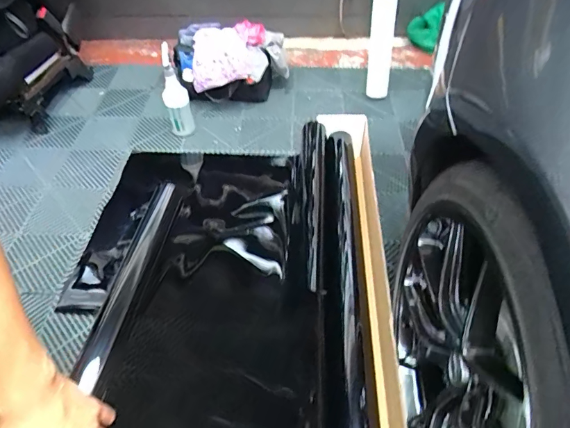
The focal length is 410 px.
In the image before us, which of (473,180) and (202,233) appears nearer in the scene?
(473,180)

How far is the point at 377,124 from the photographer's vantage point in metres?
1.528

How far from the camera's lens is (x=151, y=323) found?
105.1 centimetres

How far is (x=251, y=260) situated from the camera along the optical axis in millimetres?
1886

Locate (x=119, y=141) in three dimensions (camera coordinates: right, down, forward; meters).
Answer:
(-0.618, -0.270, 1.510)

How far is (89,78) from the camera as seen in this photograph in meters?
1.753

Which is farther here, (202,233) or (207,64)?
(202,233)

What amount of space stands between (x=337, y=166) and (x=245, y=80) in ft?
1.593

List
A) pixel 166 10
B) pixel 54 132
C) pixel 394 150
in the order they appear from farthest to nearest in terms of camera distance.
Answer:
pixel 166 10
pixel 54 132
pixel 394 150

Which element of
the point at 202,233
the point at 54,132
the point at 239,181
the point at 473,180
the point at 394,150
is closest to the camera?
the point at 473,180

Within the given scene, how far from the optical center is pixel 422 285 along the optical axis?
79.6cm

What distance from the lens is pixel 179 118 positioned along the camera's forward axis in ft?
4.920

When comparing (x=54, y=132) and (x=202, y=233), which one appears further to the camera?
(x=202, y=233)

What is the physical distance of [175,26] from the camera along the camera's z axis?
5.340 feet

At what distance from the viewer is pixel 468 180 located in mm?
541

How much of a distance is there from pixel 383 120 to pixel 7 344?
137.1 cm

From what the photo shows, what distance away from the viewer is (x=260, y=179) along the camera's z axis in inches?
86.20

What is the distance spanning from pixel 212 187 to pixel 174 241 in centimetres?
45.6

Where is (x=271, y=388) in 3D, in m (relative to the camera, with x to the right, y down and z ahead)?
(-0.034, 0.429, 0.995)

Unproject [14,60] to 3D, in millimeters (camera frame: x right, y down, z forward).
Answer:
(-888, -504, 1334)

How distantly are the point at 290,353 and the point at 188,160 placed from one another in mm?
830

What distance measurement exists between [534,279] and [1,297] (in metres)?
0.478

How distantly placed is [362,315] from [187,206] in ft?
4.299
